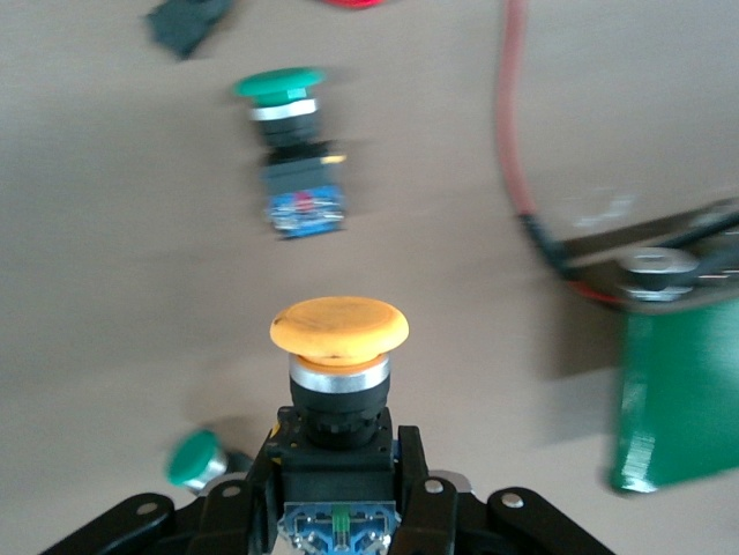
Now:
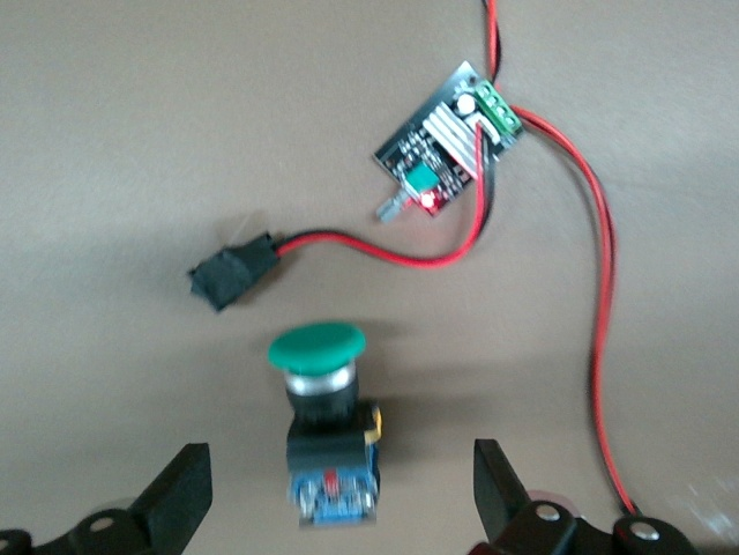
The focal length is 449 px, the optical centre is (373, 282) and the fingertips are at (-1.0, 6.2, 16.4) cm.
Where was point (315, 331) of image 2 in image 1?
[273, 73]
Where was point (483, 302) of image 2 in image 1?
[411, 44]
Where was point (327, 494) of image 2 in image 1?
[300, 210]
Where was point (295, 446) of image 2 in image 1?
[268, 171]
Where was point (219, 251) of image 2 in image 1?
out of view
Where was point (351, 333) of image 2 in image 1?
[305, 73]
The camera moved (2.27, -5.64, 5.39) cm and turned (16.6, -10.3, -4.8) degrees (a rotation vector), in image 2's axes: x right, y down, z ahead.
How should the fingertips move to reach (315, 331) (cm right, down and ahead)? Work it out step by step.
In image 1: (273, 73)
Lens distortion: small
Corrected for the turn = (273, 73) rotated by (-16.6, 10.3, 4.8) degrees = (371, 215)
Disparity in y = 215 - 331 = -116 px
Pixels from centre = 215 - 282 = -67 px
Depth = (focal length * move down - pixels from centre * move ahead) / disparity = (449 * (-5.64) - (-67) * 5.39) / (-116) = (-2532.36 - (-361.13)) / (-116) = -2171.23 / (-116) = 18.7 cm
Right of the camera = (x - centre x) * depth / focal length = (315 - 373) * 18.7 / 449 = -2.4 cm
Down from the camera = (y - centre y) * depth / focal length = (331 - 282) * 18.7 / 449 = 2.0 cm
Offset = (right, down, depth) - fingertips = (-2.4, 2.0, 18.7) - (-1.0, 6.2, 16.4) = (-1.4, -4.2, 2.3) cm
Is that point where the fingertips would close? no
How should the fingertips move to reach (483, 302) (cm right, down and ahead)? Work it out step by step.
In image 1: (411, 44)
Lens distortion: small
Corrected for the turn = (411, 44) rotated by (-16.6, 10.3, 4.8) degrees = (500, 194)
Disparity in y = 194 - 302 = -108 px
Pixels from centre = 194 - 282 = -88 px
Depth = (focal length * move down - pixels from centre * move ahead) / disparity = (449 * (-5.64) - (-88) * 5.39) / (-108) = (-2532.36 - (-474.32)) / (-108) = -2058.04 / (-108) = 19.1 cm
Right of the camera = (x - centre x) * depth / focal length = (483 - 373) * 19.1 / 449 = 4.7 cm
Down from the camera = (y - centre y) * depth / focal length = (302 - 282) * 19.1 / 449 = 0.9 cm
Offset = (right, down, depth) - fingertips = (4.7, 0.9, 19.1) - (-1.0, 6.2, 16.4) = (5.7, -5.3, 2.7) cm
Is that point where the fingertips would close? no
